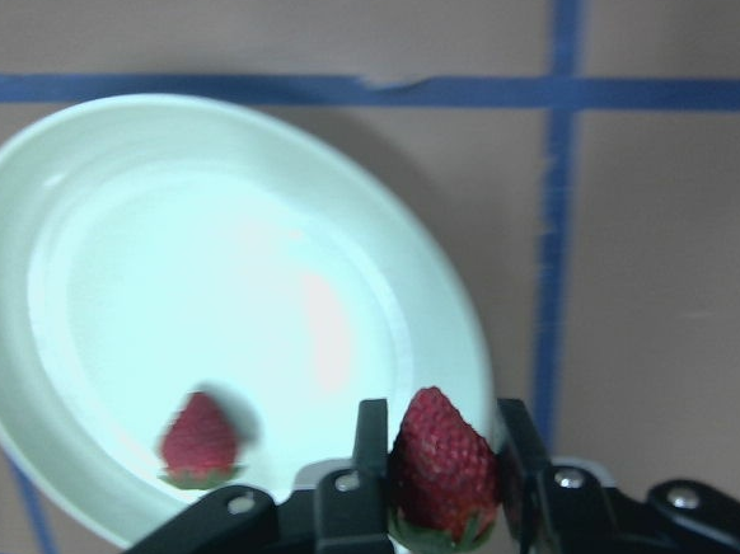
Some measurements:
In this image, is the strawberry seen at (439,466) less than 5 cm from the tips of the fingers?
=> yes
